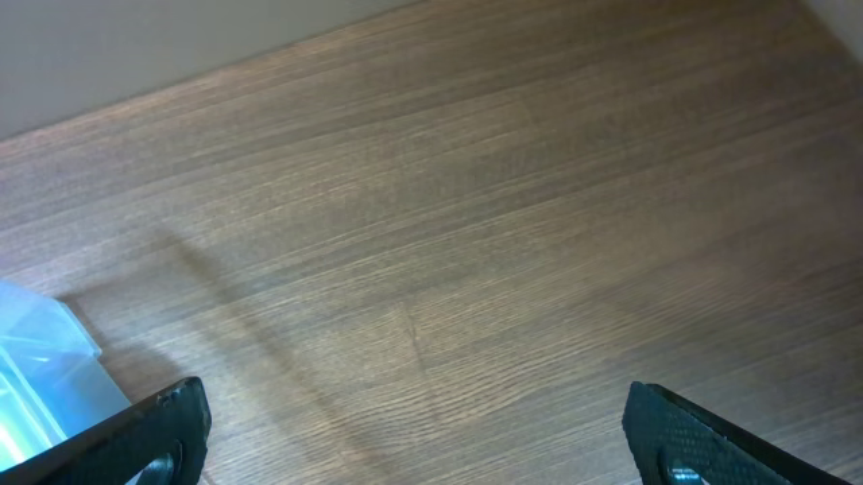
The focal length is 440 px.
- How far should the hand move laterally to line up with the container seen at column 39, row 371?
- left by 24.7 cm
- Forward gap along the approach axis between gripper tips and the container seen at column 39, row 371?
- 14.2 cm
